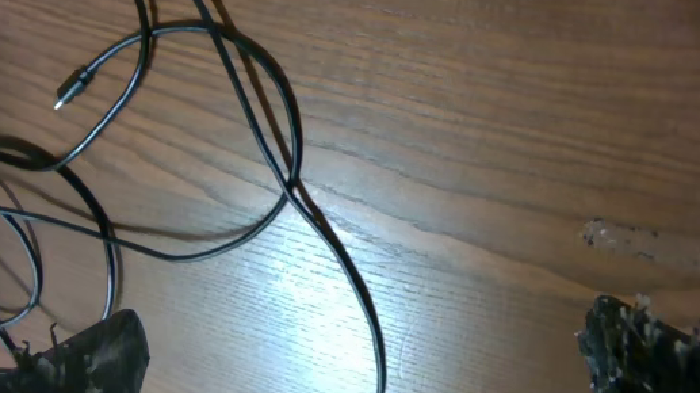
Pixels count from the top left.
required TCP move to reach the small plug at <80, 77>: Left by 167 millimetres, up by 21 millimetres, forward by 197 millimetres
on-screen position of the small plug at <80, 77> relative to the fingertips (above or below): Above
